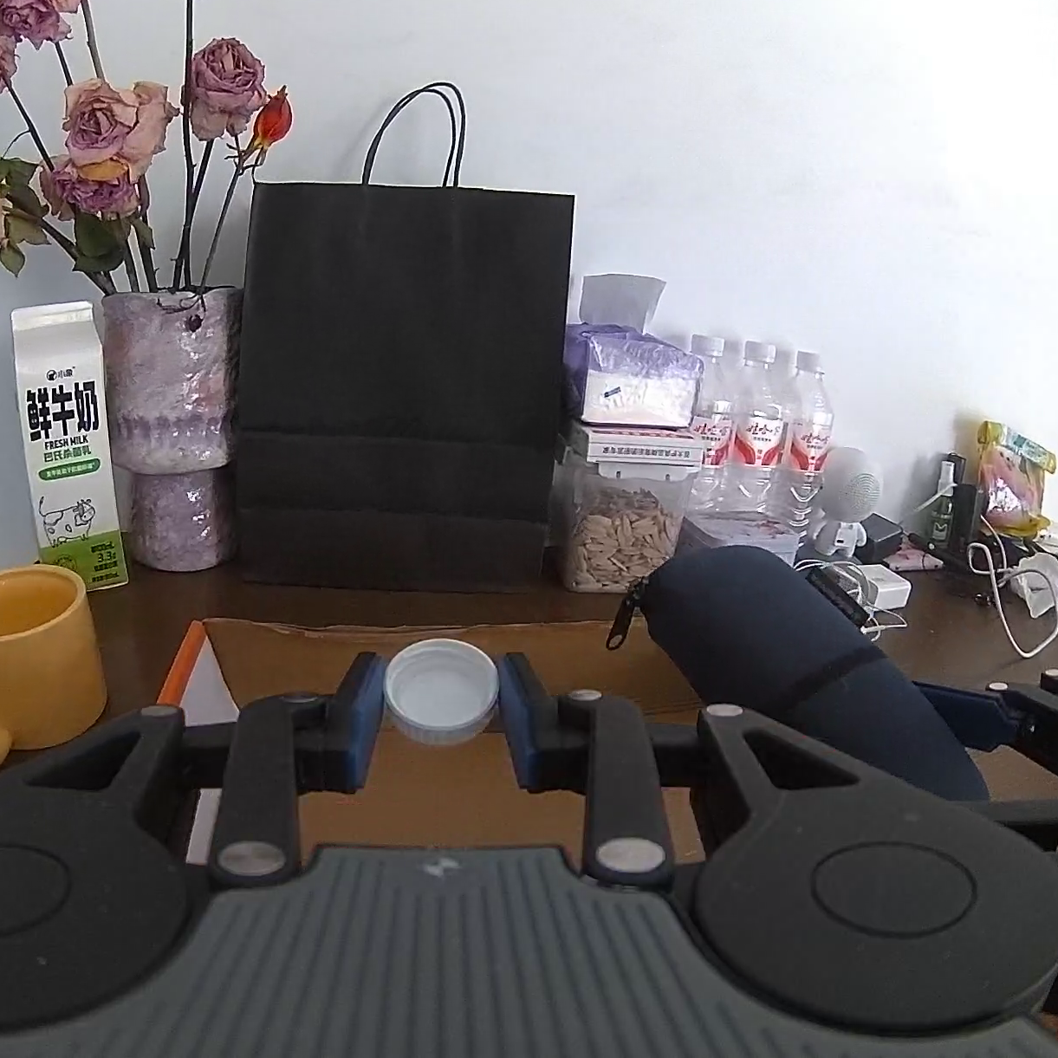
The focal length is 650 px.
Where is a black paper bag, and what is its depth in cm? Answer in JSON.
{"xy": [401, 344], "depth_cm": 48.1}
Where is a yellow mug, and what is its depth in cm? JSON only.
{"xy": [25, 684], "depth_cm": 28.1}
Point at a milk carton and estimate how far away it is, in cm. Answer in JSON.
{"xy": [59, 367], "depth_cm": 41.3}
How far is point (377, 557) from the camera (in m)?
0.528
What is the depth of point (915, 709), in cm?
13.9
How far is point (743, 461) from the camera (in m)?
0.580
